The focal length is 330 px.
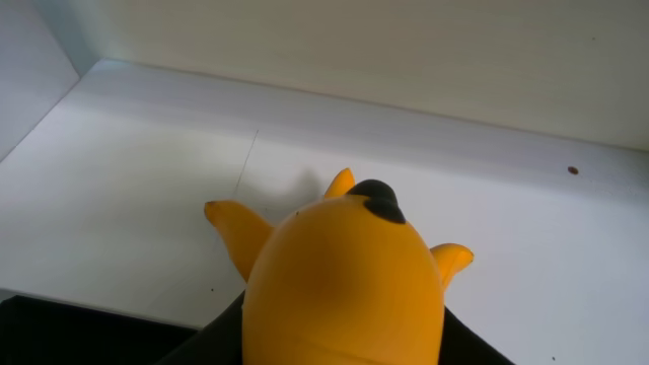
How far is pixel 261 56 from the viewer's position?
0.835ft

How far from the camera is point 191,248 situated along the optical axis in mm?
192

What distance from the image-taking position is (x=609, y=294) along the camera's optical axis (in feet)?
0.639

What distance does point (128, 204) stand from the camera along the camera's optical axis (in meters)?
0.206

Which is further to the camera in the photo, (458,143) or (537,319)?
(458,143)

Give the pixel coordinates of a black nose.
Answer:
[377, 199]

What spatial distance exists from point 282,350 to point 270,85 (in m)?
0.245

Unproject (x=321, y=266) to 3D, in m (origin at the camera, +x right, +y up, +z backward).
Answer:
(0.001, -0.017, -0.066)

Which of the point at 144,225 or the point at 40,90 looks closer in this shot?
the point at 144,225

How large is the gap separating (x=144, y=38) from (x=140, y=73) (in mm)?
30

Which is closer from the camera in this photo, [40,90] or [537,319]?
[537,319]

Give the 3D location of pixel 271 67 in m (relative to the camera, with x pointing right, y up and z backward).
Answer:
(-0.037, 0.092, -0.261)

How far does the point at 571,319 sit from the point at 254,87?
26.8 cm

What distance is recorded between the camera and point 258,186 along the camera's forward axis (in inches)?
8.65

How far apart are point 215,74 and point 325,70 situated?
0.307ft

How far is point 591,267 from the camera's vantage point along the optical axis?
204mm

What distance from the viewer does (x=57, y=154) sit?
0.223m

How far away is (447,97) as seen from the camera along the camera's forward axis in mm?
256
